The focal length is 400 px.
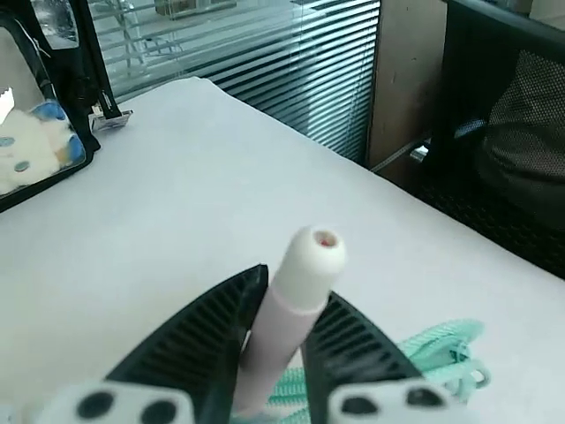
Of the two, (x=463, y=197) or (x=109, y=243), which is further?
(x=463, y=197)

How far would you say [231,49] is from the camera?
0.878 meters

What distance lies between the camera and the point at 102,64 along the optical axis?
62.5cm

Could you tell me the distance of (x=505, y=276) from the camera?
1.446 ft

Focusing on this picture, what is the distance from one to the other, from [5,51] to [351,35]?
834mm

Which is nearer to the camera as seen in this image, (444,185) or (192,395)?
(192,395)

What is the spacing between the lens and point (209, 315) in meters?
0.106

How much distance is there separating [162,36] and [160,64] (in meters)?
0.051

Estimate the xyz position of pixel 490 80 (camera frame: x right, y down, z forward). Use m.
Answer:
(0.270, -0.179, 0.545)

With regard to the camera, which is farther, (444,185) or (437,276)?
(444,185)

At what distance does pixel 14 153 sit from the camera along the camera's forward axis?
1.500ft

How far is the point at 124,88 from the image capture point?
757 mm

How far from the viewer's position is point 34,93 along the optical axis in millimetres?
469

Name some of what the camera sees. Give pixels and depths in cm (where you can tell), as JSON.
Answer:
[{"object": "pink tube", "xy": [313, 256], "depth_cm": 10.6}, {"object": "teal cord", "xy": [436, 349]}]

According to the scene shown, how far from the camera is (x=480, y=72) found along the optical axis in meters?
0.555

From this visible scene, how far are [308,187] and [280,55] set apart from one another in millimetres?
550

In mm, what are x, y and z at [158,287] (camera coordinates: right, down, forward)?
(-139, 78, 414)

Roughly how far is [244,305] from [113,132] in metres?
0.583
